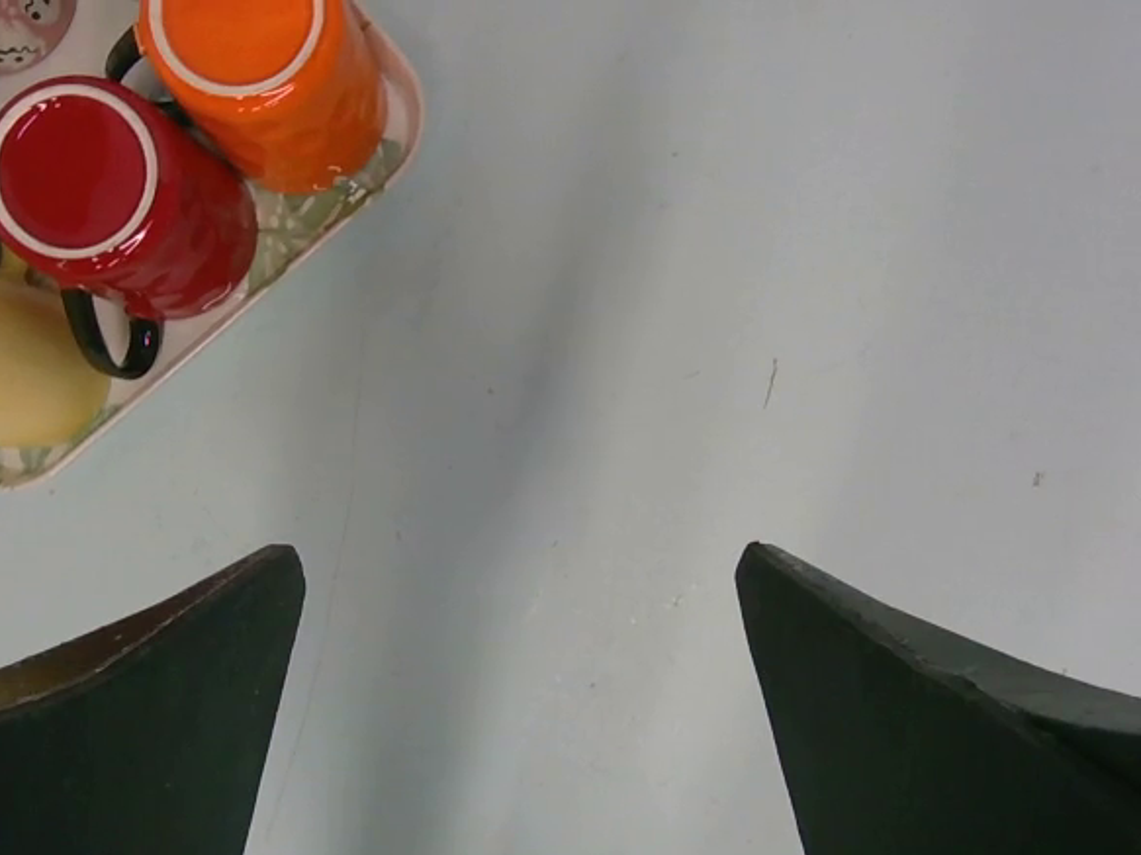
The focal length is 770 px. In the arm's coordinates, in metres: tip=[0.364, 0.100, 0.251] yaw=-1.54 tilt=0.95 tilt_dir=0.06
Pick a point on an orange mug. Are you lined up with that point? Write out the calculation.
Orange mug: at (273, 77)
Going straight down, the gripper lands at: (543, 537)
Gap right in the picture: about -0.103 m
Gap up in the picture: about 0.182 m
Picture right, in the arm's axes = (cos(yaw), sin(yaw)) = (cos(-1.54), sin(-1.54)) = (0.031, -1.000)
Picture up, in the arm's axes = (-sin(yaw), cos(yaw)) = (1.000, 0.031)
Move = gap right * picture right + gap up * picture up = -0.103 * (0.031, -1.000) + 0.182 * (1.000, 0.031) = (0.179, 0.109) m
New position = tip + move = (0.364, 0.100) + (0.179, 0.109) = (0.543, 0.209) m
Length of the move = sqrt(0.179^2 + 0.109^2) = 0.210 m
Lined up (within 0.02 m)? 0.210 >= 0.02, so no
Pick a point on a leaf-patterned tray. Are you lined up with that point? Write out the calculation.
Leaf-patterned tray: at (294, 224)
Going straight down, the gripper lands at: (543, 537)
Gap right in the picture: about -0.124 m
Gap up in the picture: about 0.157 m
Picture right, in the arm's axes = (cos(yaw), sin(yaw)) = (cos(-1.54), sin(-1.54)) = (0.031, -1.000)
Picture up, in the arm's axes = (-sin(yaw), cos(yaw)) = (1.000, 0.031)
Move = gap right * picture right + gap up * picture up = -0.124 * (0.031, -1.000) + 0.157 * (1.000, 0.031) = (0.153, 0.129) m
New position = tip + move = (0.364, 0.100) + (0.153, 0.129) = (0.517, 0.229) m
Length of the move = sqrt(0.153^2 + 0.129^2) = 0.200 m
Lined up (within 0.02 m)? 0.200 >= 0.02, so no
